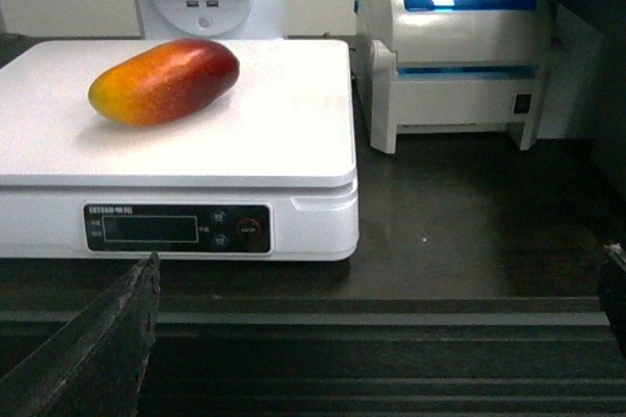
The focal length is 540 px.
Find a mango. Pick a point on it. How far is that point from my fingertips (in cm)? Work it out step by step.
Where the fingertips would meet: pixel (372, 275), depth ≈ 10.1 cm
Mango: pixel (164, 80), depth ≈ 40.2 cm
Forward = object depth − fingertip depth = 40.2 − 10.1 = 30.1 cm
Right of the fingertips ≈ -12.8 cm
Down from the fingertips ≈ -7.7 cm
Straight-line distance = √(forward² + right² + down²) = √(30.1² + (-12.8)² + (-7.7)²) = 33.6 cm
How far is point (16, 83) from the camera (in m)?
0.51
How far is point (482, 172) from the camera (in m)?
0.53
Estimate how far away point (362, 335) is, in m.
0.40
